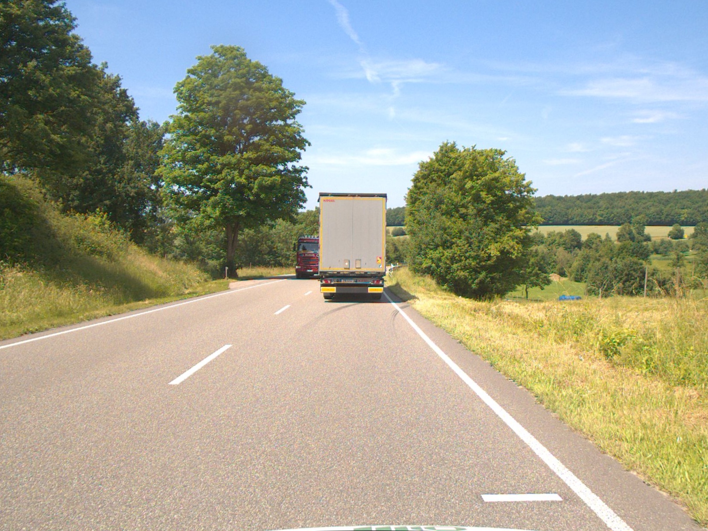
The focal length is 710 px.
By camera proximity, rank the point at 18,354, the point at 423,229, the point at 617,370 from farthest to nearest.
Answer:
1. the point at 423,229
2. the point at 18,354
3. the point at 617,370

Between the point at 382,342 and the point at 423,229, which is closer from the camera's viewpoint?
the point at 382,342

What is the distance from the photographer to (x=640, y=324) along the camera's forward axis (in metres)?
10.8

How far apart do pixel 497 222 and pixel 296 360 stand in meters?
42.7

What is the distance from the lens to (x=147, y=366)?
33.9 feet

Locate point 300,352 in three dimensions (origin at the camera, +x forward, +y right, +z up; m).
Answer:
(11.99, -0.90, -1.39)

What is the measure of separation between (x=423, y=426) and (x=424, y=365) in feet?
12.9

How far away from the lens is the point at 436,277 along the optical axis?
2070 inches

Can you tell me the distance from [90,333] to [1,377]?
5662 mm

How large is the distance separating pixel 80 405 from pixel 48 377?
2075 millimetres

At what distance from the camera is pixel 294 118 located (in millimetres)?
63841

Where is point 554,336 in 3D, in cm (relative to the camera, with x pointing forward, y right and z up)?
(1409, 397, -136)

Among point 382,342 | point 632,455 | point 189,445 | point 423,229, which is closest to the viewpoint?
point 632,455

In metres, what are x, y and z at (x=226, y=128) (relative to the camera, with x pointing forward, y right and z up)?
(58.18, -10.34, 10.58)

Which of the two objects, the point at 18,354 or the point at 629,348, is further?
the point at 18,354

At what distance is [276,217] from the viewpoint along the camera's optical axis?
59.9m

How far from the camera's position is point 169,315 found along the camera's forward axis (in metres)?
19.5

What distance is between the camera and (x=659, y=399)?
25.4ft

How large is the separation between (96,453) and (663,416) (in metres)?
4.88

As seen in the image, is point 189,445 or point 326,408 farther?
point 326,408

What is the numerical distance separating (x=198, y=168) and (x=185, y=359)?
47.9 metres

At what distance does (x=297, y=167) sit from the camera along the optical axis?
62.4m

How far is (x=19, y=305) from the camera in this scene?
20.7m
